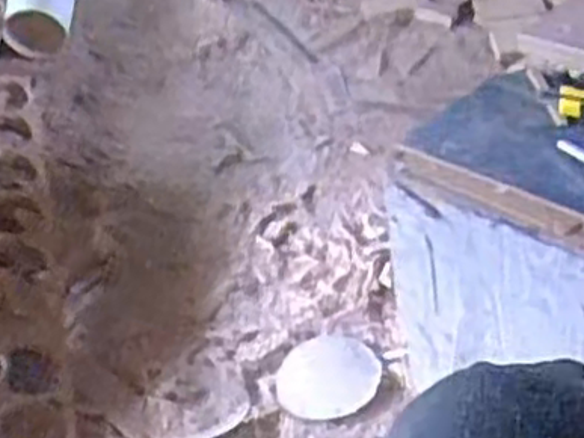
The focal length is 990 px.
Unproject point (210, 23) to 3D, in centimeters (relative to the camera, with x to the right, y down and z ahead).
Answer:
(-11.2, -27.0, 135.8)

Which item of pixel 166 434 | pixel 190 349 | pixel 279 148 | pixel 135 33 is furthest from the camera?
pixel 135 33

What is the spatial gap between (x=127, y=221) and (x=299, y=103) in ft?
0.894

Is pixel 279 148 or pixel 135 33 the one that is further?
pixel 135 33

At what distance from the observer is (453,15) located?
1309 mm

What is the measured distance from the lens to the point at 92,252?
1079 millimetres

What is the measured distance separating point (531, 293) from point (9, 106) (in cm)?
72.1

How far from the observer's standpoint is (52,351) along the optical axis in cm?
96.6

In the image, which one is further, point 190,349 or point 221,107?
point 221,107

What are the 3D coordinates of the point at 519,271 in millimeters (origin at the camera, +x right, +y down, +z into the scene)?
(161, 37, 699)

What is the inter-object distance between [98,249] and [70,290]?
0.070 meters

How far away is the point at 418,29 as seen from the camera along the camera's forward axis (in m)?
1.297

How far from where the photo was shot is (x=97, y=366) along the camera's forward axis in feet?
3.116

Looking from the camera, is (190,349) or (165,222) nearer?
(190,349)

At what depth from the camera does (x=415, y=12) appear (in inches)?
51.78

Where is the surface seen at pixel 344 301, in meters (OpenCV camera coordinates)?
(0.053, 0.082, 0.989)

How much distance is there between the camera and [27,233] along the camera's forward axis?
1.076m

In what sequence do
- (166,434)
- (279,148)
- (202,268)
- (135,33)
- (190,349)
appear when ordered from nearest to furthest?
(166,434) → (190,349) → (202,268) → (279,148) → (135,33)

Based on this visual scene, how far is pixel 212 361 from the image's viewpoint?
953 millimetres

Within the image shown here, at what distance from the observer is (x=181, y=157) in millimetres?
1215

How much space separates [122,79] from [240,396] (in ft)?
1.876

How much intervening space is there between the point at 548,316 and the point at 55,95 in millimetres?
822

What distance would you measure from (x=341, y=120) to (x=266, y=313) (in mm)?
329
